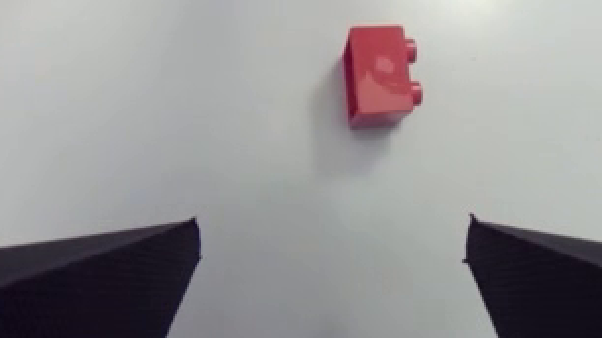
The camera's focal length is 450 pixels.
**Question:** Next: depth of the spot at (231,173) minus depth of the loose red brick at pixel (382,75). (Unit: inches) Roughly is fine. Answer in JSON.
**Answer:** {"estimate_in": 1}

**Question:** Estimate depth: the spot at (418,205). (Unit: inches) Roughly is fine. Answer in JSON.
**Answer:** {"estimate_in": 7}

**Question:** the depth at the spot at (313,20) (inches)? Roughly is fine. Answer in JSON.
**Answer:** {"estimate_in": 7}

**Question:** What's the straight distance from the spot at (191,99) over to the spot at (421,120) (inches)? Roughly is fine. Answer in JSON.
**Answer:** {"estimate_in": 4}

